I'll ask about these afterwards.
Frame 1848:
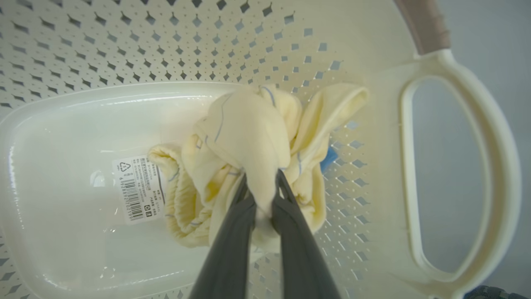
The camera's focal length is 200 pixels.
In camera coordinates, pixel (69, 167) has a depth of 14.5 centimetres.
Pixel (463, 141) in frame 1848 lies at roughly 32.8 centimetres from the camera.
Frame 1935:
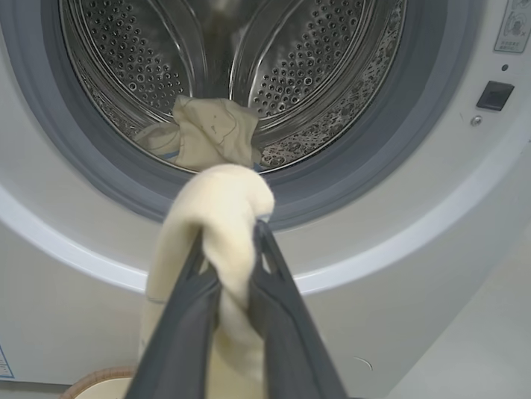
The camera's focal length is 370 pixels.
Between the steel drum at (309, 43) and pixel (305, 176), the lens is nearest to pixel (305, 176).
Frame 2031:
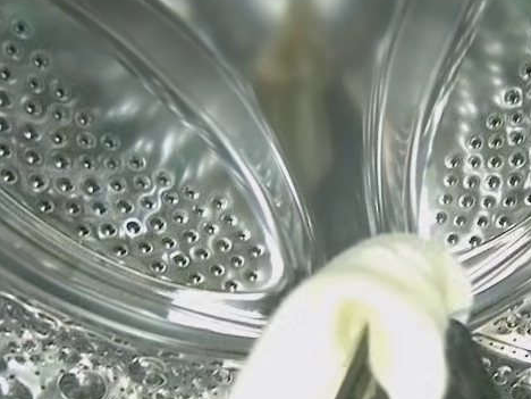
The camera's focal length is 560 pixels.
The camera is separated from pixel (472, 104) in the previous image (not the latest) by 30.1 centimetres.
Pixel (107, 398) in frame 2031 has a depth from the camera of 34.3 centimetres.
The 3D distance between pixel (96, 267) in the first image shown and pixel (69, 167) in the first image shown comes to 7.9 centimetres.
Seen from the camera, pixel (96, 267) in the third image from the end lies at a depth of 15.0 centimetres.
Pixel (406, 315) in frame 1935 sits 43.1 centimetres from the camera.
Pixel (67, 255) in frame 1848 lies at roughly 14.4 centimetres from the camera.
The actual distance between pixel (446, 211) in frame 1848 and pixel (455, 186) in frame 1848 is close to 4.6 centimetres.
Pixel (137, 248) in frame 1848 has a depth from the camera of 16.3 centimetres.
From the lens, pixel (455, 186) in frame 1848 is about 32.1 centimetres away.
